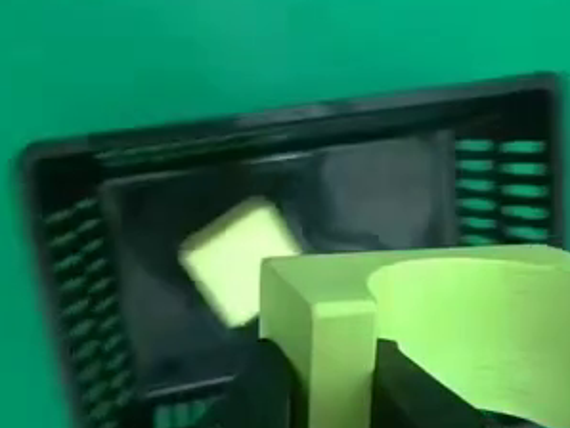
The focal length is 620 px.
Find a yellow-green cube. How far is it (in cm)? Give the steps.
Position in the image: (240, 256)
Opposite edges: (200, 292), (288, 231)
Size in the image = √((288 - 200)² + (292 - 231)²) = 107 px
Actual size ≈ 3.2 cm
Depth = focal length × actual size / size in the image = 620 × 3.2 / 107 = 18.5 cm
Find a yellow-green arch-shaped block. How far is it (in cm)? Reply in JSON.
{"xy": [467, 344], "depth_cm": 10.5}
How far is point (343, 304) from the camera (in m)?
0.084
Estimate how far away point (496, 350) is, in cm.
10.4
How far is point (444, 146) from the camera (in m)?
0.220
